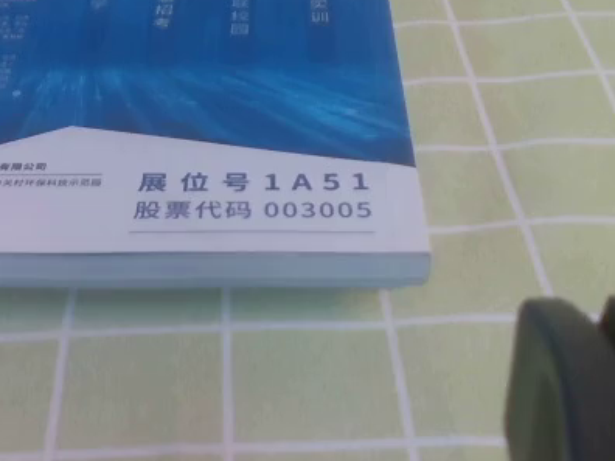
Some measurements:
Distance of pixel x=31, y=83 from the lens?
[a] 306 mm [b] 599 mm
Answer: [a] 306 mm
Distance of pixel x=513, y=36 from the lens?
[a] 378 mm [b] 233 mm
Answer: [a] 378 mm
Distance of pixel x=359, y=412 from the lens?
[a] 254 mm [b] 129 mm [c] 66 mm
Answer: [a] 254 mm
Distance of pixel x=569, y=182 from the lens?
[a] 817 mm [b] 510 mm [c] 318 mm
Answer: [c] 318 mm
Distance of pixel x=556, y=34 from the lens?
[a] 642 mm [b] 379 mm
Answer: [b] 379 mm
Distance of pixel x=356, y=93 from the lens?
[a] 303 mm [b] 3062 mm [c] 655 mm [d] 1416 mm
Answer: [a] 303 mm
